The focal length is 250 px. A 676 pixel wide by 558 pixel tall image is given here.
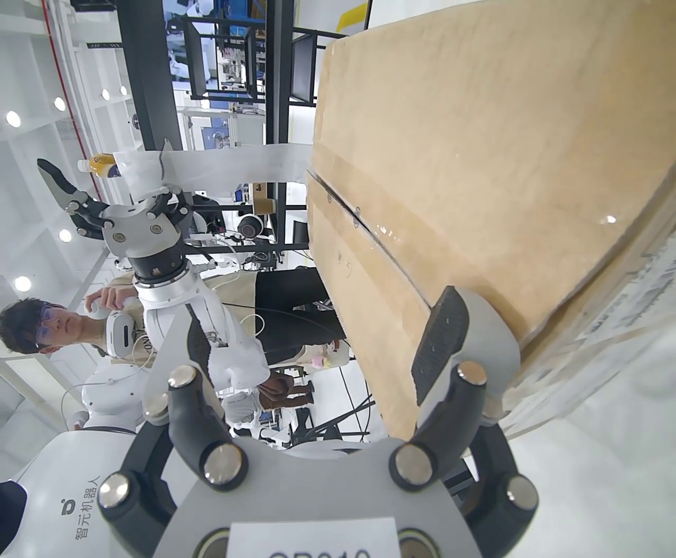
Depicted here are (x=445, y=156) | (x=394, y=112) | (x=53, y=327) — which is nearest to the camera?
(x=445, y=156)

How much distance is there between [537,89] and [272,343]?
0.927 m

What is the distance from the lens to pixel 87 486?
30.8cm

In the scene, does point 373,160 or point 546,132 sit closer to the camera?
point 546,132

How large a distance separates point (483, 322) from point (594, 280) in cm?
3.3

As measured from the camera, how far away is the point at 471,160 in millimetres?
97

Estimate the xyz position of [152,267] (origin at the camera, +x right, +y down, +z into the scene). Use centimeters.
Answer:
(-21.2, -1.0, 29.5)

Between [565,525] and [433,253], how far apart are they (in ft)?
0.956

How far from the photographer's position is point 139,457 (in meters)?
0.065

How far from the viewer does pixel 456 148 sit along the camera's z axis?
104 millimetres

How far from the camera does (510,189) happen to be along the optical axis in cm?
8.5

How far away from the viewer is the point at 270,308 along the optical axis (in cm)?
90.4

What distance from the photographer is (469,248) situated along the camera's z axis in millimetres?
101

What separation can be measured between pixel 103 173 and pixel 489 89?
2.817ft

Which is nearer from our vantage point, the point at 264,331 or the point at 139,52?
the point at 139,52

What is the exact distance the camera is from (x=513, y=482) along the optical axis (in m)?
0.059

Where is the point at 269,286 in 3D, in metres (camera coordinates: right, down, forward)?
(-0.229, 0.040, 0.919)

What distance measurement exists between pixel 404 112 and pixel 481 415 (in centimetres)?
14.0

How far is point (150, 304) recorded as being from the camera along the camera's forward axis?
0.316 metres

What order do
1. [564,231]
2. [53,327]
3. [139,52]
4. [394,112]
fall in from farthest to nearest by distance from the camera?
[53,327]
[139,52]
[394,112]
[564,231]

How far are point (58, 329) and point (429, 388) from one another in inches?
47.29

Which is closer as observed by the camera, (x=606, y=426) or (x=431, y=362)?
(x=431, y=362)

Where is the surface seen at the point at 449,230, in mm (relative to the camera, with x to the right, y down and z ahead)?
(51, -20, 110)
